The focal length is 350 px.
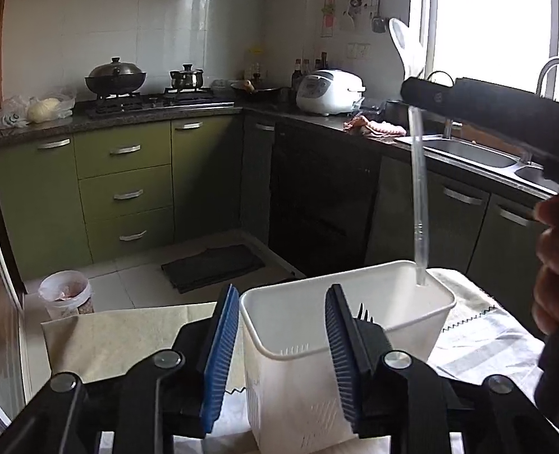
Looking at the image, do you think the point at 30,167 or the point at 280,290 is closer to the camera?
the point at 280,290

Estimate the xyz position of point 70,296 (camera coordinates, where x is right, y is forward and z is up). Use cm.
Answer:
(-89.1, 126.3, -30.4)

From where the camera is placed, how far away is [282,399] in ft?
0.631

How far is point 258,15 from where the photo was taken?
2.051 m

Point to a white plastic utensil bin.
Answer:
[402, 312]

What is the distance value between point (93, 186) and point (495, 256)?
1.571 metres

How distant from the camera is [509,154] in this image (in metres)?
1.108

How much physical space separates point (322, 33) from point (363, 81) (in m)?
0.427

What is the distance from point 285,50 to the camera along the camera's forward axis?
6.480 ft

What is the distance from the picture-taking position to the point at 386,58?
1.540 meters

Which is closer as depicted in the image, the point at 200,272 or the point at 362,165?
the point at 362,165

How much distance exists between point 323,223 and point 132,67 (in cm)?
118.4

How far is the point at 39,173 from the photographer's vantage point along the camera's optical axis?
3.953 ft

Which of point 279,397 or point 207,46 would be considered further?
point 207,46

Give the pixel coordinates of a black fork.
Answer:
[365, 313]

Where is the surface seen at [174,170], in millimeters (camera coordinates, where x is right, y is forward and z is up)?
(-512, 1610, 272)

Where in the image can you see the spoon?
(416, 180)

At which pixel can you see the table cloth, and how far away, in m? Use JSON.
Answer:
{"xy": [127, 337], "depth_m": 0.367}

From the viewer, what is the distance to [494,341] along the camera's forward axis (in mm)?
376

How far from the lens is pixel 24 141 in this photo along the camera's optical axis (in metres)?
1.111

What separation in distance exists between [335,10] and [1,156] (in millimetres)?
1863
